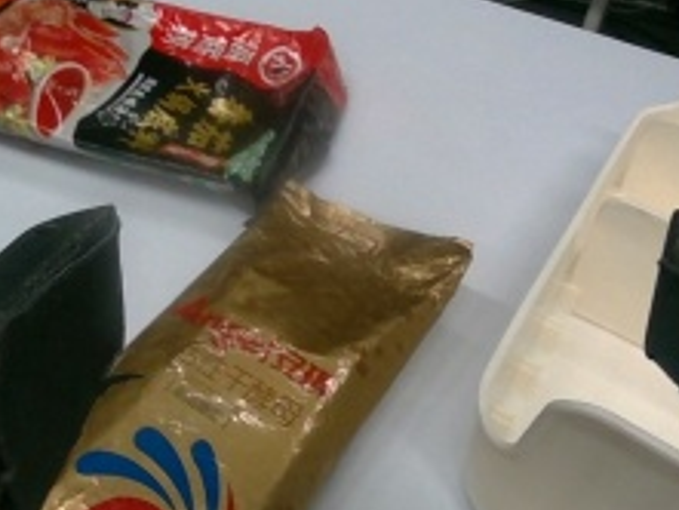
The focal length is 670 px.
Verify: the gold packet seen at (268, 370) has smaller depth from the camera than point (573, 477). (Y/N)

N

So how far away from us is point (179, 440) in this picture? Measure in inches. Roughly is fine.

Close to 8 inches.

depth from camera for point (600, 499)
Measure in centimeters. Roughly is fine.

Approximately 17 centimeters.

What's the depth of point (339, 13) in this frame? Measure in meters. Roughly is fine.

Roughly 0.48 meters from the viewpoint.

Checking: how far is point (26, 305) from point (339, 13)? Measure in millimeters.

Just about 449 millimeters.

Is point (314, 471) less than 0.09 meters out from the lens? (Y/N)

N

